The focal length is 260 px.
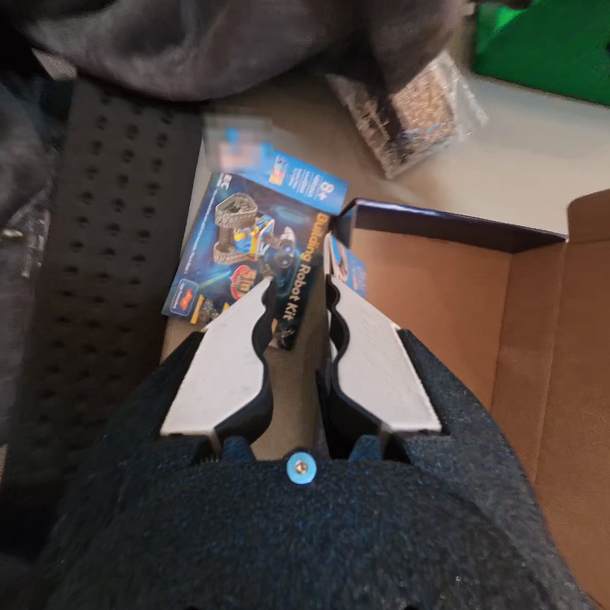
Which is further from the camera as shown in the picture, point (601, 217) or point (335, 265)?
point (601, 217)

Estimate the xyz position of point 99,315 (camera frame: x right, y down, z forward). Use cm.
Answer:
(-17.4, 0.9, 21.7)

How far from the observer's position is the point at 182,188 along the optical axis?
231 millimetres

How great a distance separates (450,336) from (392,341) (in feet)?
0.838

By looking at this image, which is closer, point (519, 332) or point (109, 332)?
point (109, 332)

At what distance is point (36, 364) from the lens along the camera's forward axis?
209mm

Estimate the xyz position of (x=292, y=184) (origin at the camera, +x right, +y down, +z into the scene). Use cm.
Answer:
(-1.2, -12.0, 25.5)

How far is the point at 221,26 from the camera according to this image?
0.561 feet

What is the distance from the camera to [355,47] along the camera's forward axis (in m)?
0.190

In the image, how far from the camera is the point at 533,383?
0.276 m

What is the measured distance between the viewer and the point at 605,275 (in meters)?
0.228

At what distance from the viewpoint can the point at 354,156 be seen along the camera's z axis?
0.270 metres

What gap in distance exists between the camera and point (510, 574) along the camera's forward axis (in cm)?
3.9

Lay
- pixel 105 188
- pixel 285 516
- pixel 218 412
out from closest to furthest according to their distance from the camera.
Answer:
pixel 285 516 → pixel 218 412 → pixel 105 188

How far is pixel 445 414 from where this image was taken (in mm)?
66

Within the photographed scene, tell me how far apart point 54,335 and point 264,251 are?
189 millimetres

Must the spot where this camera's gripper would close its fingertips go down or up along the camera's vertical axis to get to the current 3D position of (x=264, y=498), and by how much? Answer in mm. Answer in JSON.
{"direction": "down", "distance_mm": 51}

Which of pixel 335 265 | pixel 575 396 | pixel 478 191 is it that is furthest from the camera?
pixel 478 191

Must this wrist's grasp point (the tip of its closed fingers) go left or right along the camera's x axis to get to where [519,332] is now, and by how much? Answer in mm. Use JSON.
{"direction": "right", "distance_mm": 251}

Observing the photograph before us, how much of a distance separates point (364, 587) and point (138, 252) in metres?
0.255

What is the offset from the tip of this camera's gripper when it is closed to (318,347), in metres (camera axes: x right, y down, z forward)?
(0.016, 0.061, 0.122)

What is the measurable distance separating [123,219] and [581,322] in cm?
42.5

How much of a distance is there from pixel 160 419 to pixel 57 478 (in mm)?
255

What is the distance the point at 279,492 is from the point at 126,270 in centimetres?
23.7

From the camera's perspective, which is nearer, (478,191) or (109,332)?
(109,332)

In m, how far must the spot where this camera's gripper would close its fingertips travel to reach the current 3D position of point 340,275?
0.035

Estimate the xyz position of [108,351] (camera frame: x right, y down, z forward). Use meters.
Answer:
(-0.169, 0.040, 0.220)
